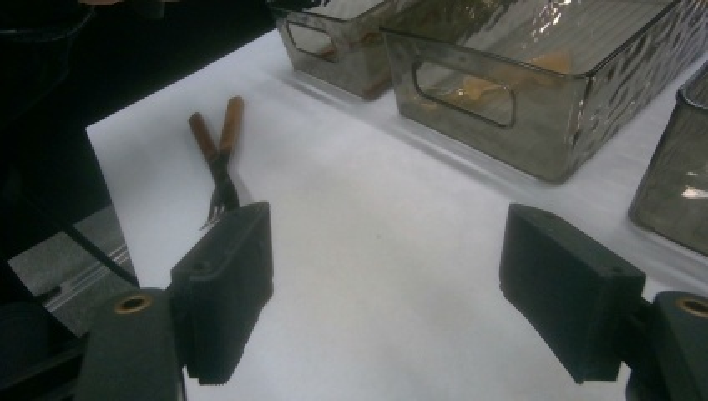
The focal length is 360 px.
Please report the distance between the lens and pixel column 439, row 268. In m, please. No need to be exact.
0.21 meters
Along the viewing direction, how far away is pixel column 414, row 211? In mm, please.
241 millimeters
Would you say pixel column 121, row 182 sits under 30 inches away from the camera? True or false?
true
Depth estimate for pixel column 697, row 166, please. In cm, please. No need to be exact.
15 centimeters
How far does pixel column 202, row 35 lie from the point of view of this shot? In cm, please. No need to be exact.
103 centimeters
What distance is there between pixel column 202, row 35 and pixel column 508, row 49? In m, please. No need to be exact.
0.96 meters
